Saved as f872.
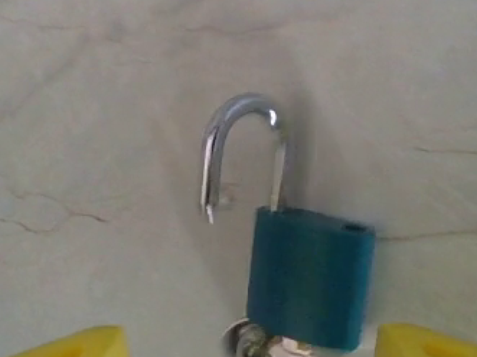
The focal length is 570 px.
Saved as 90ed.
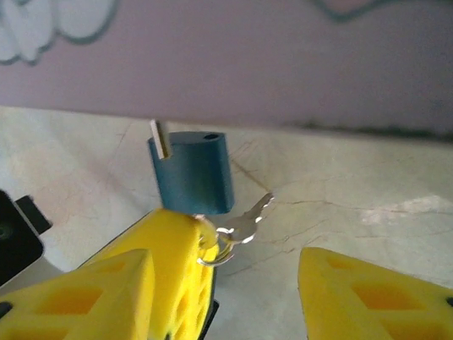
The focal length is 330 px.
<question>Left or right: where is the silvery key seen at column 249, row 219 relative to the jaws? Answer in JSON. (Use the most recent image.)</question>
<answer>{"estimate": "right"}</answer>
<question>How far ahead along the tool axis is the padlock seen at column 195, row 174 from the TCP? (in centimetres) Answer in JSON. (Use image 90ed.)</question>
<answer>{"estimate_cm": 2.0}</answer>
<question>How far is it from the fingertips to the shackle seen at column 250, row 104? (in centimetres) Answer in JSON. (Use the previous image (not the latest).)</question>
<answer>{"estimate_cm": 5.4}</answer>
